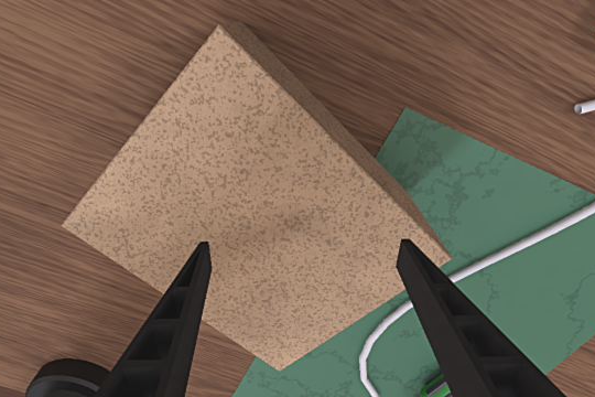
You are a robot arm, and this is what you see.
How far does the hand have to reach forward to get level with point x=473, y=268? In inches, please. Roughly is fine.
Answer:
I'd say 4 inches.
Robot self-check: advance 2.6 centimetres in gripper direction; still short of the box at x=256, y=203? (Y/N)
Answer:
Y
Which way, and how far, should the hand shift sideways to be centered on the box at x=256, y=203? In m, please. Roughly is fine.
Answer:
0.02 metres left, approximately.
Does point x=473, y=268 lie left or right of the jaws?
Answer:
Right, judging by the image.
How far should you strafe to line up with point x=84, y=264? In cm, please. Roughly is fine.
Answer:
Looks like 16 centimetres left.
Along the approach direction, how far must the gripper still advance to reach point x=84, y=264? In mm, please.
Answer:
Around 120 millimetres forward.
